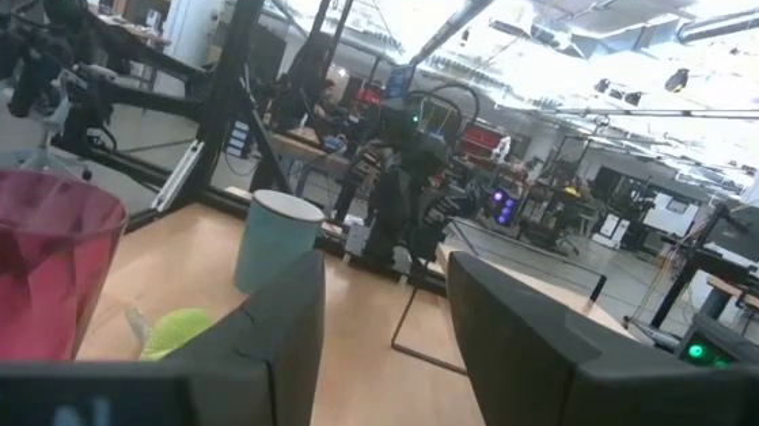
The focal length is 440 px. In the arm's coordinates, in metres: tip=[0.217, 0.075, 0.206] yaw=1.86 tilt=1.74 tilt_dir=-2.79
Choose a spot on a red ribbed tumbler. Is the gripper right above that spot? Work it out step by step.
Red ribbed tumbler: pixel (12, 265)
Where the gripper would land: below the image
Error right in the image ≈ -0.150 m
Error up in the image ≈ 0.104 m
Image right, in the arm's axes = (cos(yaw), sin(yaw)) = (cos(1.86), sin(1.86)) = (-0.285, 0.958)
Image up, in the arm's axes = (-sin(yaw), cos(yaw)) = (-0.958, -0.285)
Move = error right * image right + error up * image up = -0.150 * (-0.285, 0.958) + 0.104 * (-0.958, -0.285) = (-0.057, -0.173) m
Target = tip + move = (0.217, 0.075) + (-0.057, -0.173) = (0.160, -0.098) m
Distance to move = sqrt((-0.057)^2 + (-0.173)^2) = 0.182 m
Lined up (within 0.02 m)? 0.182 >= 0.02, so no
